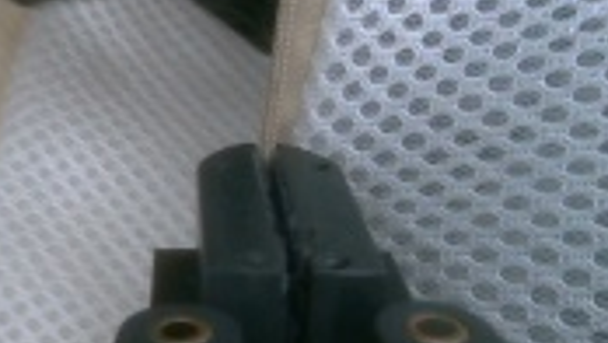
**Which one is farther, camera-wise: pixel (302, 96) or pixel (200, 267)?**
pixel (302, 96)

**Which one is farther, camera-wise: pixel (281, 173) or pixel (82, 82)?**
pixel (82, 82)

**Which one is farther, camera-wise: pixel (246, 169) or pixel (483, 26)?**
pixel (483, 26)

